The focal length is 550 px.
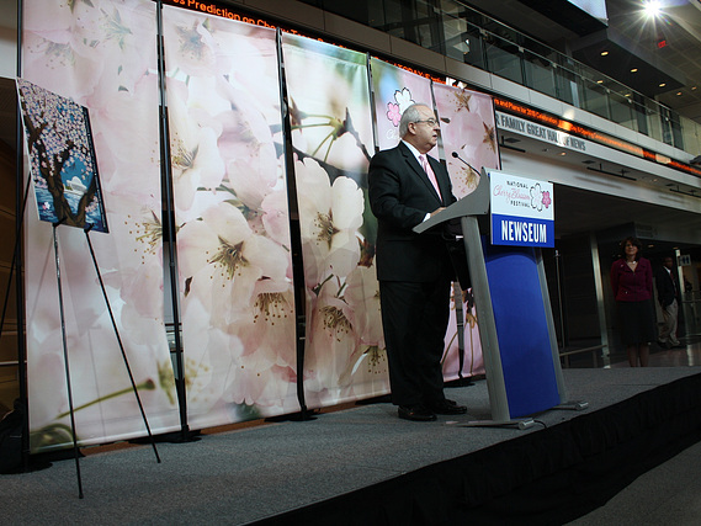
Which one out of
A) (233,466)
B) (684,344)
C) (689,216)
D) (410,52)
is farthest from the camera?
(689,216)

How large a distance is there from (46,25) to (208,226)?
115cm

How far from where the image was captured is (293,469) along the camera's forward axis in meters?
1.68

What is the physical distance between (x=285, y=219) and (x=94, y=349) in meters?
1.20

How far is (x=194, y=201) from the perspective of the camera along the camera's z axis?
274cm

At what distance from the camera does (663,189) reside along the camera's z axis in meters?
12.6

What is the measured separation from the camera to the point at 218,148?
113 inches

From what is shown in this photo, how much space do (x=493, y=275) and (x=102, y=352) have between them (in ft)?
5.55

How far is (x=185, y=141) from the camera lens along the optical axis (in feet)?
9.09

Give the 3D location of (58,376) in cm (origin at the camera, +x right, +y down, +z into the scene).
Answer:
(-121, 47, 225)

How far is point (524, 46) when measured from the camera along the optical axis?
8371 mm

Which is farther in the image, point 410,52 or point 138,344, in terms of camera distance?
point 410,52

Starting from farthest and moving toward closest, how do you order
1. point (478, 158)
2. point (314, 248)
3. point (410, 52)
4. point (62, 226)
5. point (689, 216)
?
1. point (689, 216)
2. point (410, 52)
3. point (478, 158)
4. point (314, 248)
5. point (62, 226)

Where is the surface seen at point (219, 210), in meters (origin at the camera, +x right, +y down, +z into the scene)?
(-0.68, -0.28, 2.83)

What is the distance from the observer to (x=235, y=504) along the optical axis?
1.36 meters

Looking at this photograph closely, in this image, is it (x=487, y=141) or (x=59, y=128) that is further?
(x=487, y=141)

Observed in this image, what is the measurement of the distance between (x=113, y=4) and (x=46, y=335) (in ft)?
5.37

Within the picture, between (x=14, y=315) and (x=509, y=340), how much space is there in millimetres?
6225

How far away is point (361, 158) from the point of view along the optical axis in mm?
3581

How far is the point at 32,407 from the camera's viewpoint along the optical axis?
2165 mm

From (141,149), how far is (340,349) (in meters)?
1.54

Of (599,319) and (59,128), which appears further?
(599,319)

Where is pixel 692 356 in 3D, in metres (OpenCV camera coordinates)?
(4.13, 1.13, 6.61)
